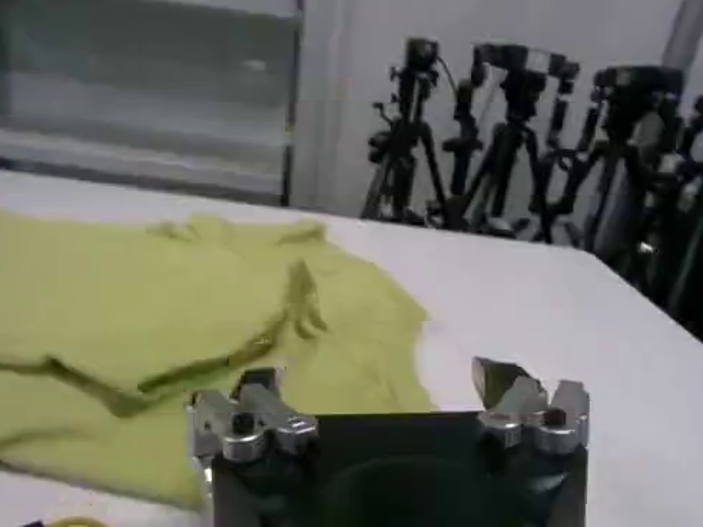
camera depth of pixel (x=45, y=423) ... 22.9 centimeters
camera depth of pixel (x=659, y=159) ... 106.1 centimeters
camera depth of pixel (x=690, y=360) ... 36.4 centimeters
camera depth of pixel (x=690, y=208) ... 117.7 centimeters
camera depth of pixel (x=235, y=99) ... 138.8 centimeters
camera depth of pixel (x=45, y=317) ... 31.5 centimeters
